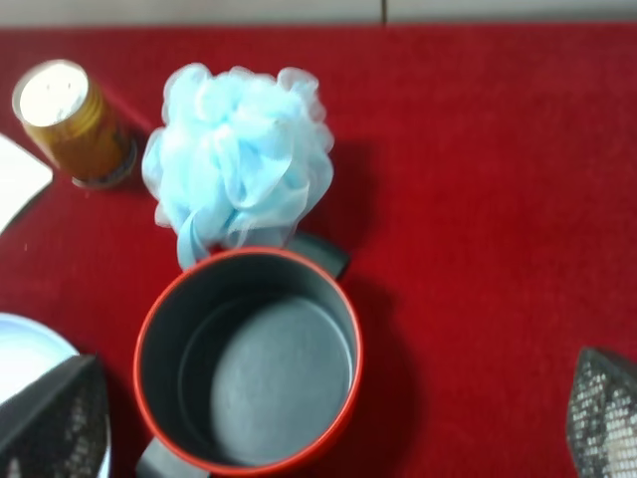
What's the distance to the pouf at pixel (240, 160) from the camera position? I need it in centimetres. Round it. The camera is 40 centimetres from the pouf at pixel (240, 160).
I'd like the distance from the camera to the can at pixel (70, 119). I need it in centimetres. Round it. It's 45 centimetres away.
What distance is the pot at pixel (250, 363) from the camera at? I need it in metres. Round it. It's 0.44 metres away.
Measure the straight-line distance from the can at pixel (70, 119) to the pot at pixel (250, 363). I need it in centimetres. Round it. Around 23 centimetres.
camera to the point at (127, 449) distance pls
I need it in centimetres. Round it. Roughly 43 centimetres.
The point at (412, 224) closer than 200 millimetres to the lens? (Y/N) N
